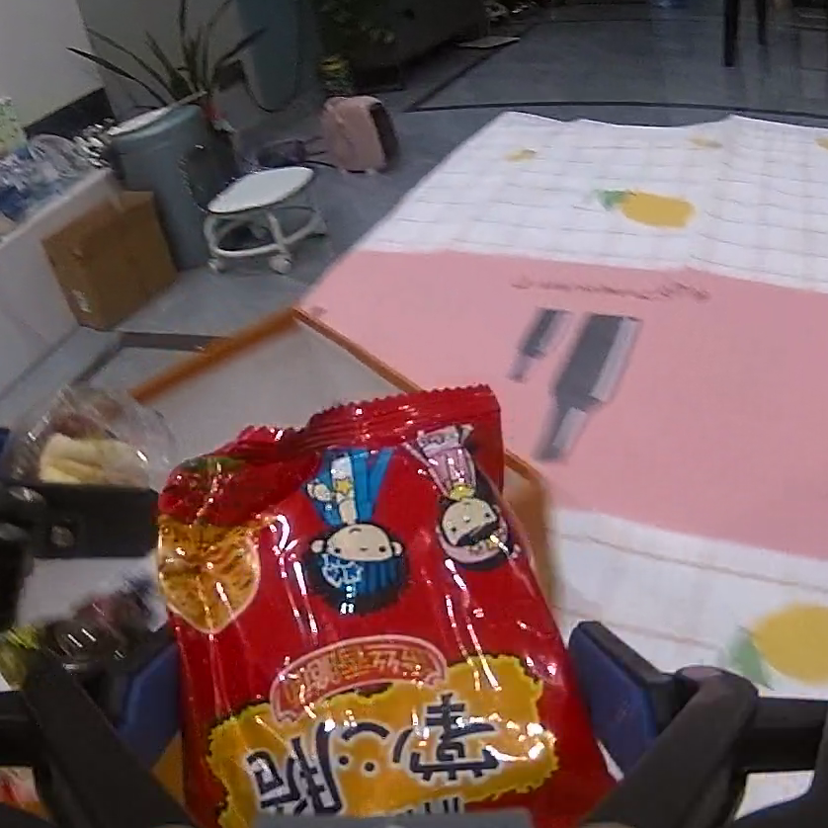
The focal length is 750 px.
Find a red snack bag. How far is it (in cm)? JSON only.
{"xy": [372, 652], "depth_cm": 12.1}
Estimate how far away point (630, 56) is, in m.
2.858
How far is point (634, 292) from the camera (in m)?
0.573
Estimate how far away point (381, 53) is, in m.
2.777
